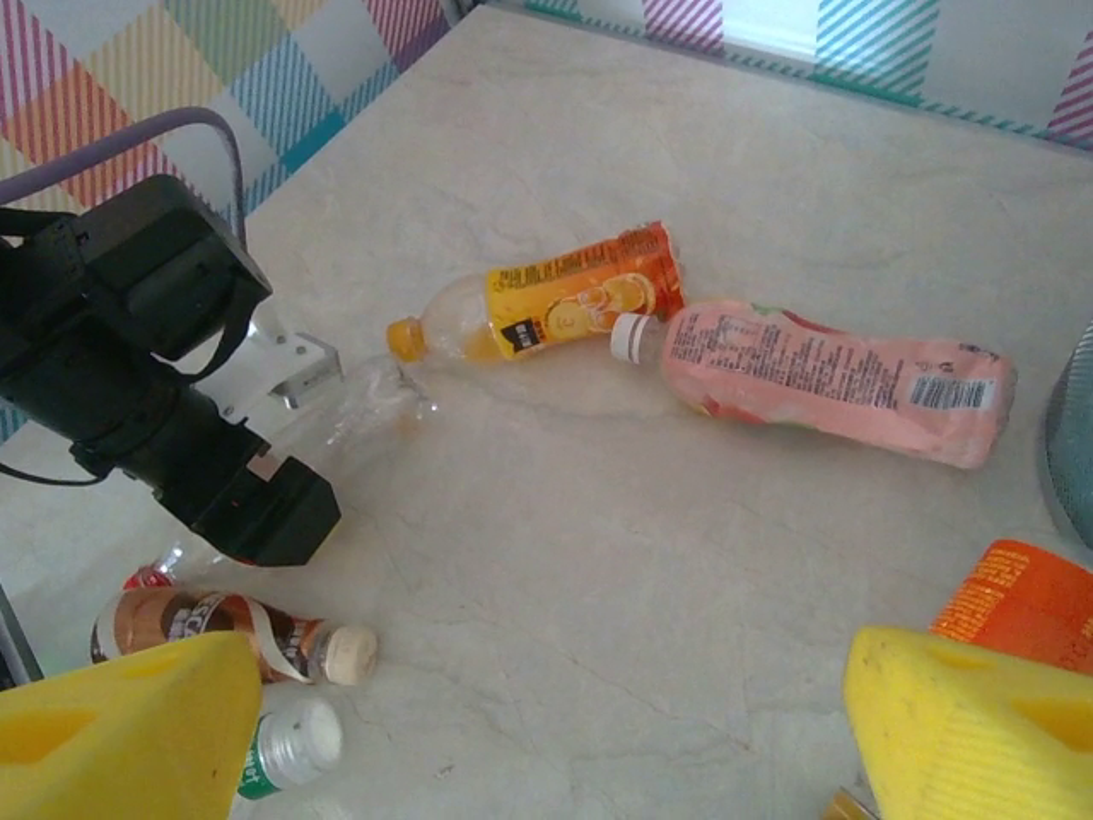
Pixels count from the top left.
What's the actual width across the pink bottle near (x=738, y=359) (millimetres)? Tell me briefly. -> To grasp the pink bottle near (x=738, y=359), the gripper must open about 54 mm.
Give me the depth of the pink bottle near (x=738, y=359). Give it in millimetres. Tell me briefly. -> The pink bottle near (x=738, y=359) sits 360 mm from the camera.
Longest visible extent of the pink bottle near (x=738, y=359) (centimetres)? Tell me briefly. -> Physically, the pink bottle near (x=738, y=359) is about 20.5 cm in length.
